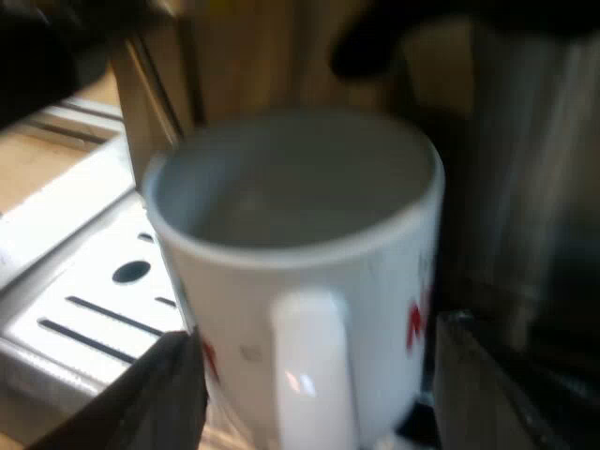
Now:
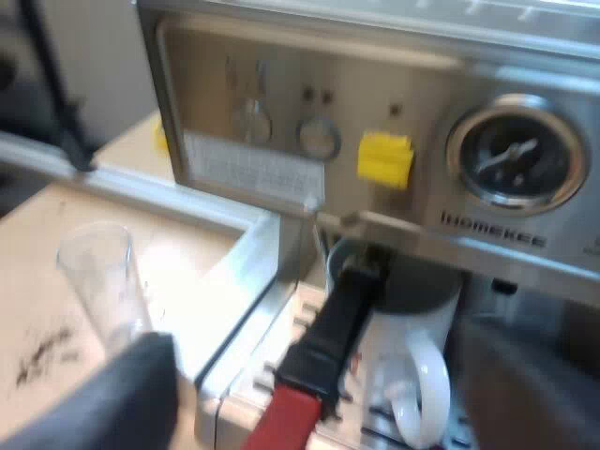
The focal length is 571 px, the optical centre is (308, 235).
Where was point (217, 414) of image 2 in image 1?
out of view
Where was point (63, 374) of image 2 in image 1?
out of view
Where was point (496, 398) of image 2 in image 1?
on the gripper
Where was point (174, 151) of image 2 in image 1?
out of view
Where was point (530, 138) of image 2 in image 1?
out of view
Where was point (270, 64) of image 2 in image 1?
out of view
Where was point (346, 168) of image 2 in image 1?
out of view
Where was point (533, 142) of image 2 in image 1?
out of view
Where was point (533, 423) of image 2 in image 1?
on the gripper
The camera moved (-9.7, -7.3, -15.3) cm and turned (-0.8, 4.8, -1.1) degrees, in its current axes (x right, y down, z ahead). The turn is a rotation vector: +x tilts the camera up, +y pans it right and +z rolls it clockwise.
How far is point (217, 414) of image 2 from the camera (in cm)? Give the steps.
Same point in image 1: out of view, so can't triangulate
Depth by eye ~ 38.3 cm
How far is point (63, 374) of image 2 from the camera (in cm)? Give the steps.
Same point in image 1: out of view, so can't triangulate
Depth by eye ~ 46.5 cm
